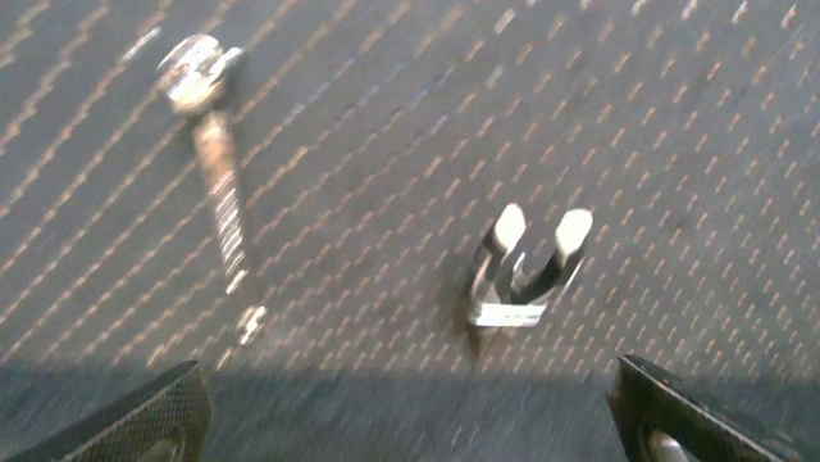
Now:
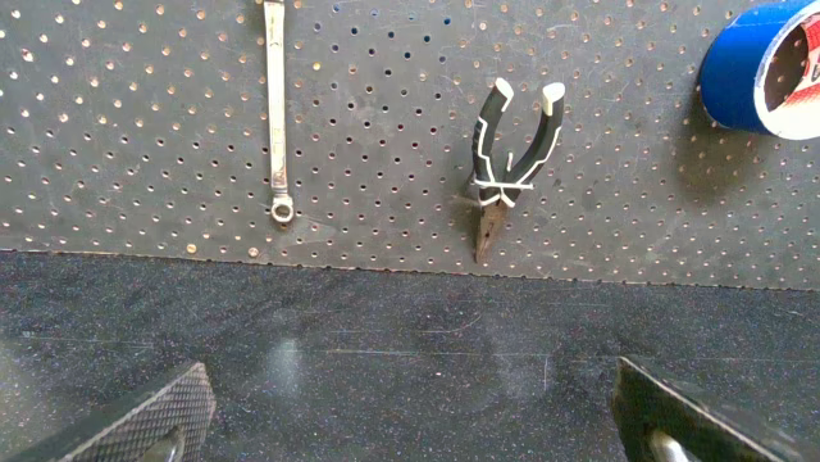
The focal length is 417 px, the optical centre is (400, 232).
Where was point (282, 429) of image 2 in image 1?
out of view
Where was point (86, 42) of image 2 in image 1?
out of view
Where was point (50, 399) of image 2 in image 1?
out of view
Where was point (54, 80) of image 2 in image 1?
out of view
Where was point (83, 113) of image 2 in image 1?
out of view
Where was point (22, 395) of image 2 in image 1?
out of view
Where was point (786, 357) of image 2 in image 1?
out of view
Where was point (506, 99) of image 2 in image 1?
[507, 241]
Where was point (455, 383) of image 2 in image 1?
out of view
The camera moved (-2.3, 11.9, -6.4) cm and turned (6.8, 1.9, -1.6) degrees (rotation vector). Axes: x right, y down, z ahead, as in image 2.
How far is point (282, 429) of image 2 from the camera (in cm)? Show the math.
Same point in image 1: out of view, so can't triangulate
Estimated depth ≈ 24.5 cm
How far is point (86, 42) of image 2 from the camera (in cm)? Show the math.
Same point in image 1: out of view, so can't triangulate
Estimated depth ≈ 29.2 cm
